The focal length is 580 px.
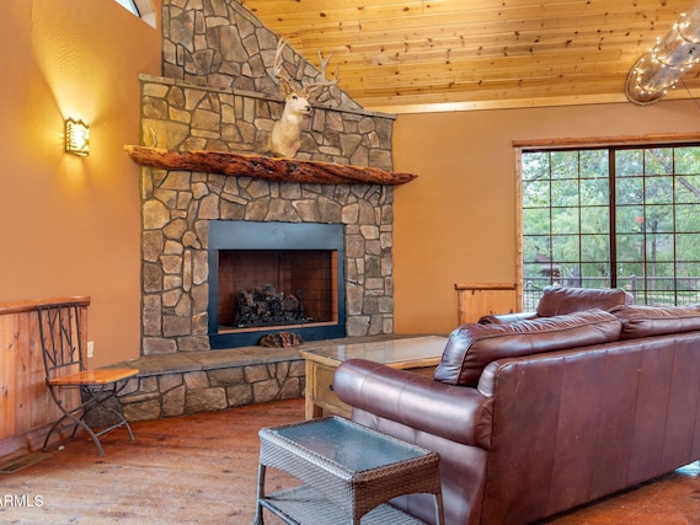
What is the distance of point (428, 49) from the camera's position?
5444 millimetres

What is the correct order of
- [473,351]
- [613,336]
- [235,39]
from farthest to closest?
[235,39], [613,336], [473,351]

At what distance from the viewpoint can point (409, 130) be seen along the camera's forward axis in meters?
6.01

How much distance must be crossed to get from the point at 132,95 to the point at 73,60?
580 mm

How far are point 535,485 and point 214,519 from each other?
4.46 ft

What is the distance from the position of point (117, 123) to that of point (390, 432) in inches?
126

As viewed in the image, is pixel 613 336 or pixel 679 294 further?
pixel 679 294

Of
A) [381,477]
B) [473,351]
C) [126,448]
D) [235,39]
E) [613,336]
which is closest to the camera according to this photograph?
[381,477]

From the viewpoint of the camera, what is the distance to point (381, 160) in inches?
233

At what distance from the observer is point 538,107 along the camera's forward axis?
5909 millimetres

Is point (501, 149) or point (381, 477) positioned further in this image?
point (501, 149)

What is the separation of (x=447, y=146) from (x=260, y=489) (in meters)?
4.47

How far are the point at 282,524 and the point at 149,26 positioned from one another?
13.0 feet

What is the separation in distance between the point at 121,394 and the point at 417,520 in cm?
253

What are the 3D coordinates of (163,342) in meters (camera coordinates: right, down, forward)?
(-1.49, 0.64, 4.60)

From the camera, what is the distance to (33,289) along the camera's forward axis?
356 centimetres

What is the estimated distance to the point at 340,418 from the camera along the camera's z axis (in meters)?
2.46

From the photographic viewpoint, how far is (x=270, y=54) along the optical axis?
5.36m

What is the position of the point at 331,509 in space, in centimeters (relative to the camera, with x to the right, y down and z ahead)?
(-7, 96, 225)

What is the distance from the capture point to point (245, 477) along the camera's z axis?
3002mm

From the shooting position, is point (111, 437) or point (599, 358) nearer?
point (599, 358)

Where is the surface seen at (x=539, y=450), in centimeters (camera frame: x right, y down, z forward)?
(74, 73, 225)

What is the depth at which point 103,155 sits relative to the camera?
421 centimetres
